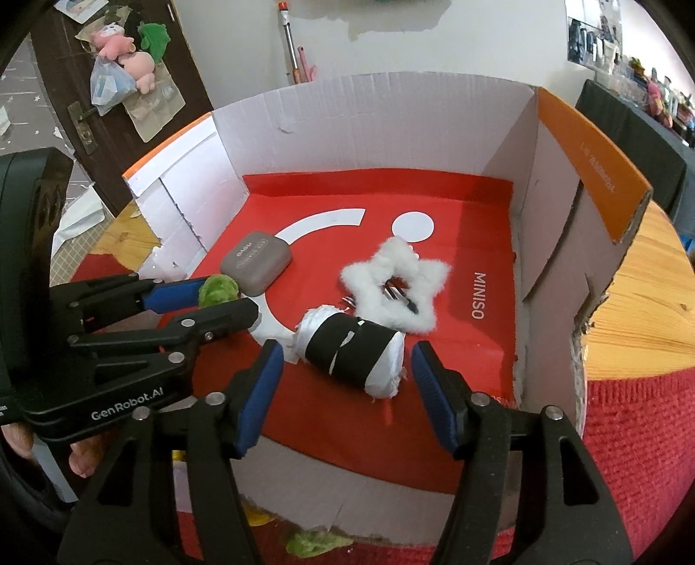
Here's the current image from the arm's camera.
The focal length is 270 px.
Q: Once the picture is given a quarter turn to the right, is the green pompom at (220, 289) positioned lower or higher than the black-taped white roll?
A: Higher
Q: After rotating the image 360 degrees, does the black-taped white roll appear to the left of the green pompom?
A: No
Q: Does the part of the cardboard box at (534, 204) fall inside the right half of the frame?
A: Yes
